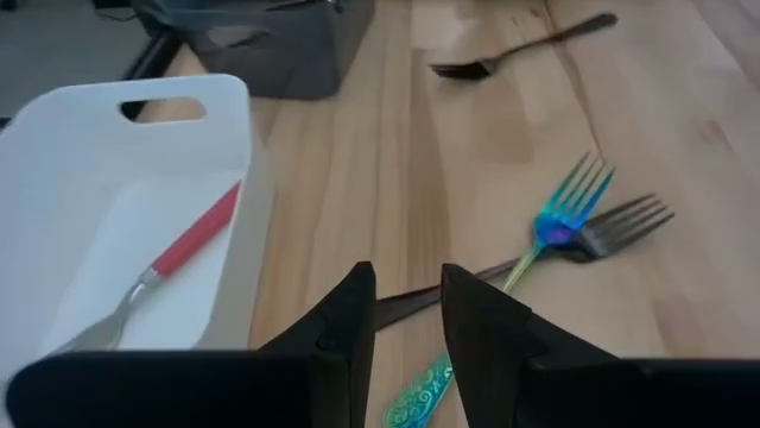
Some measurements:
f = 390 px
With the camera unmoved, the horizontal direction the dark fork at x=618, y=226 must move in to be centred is left.
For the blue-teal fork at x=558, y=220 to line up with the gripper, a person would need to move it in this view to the left.
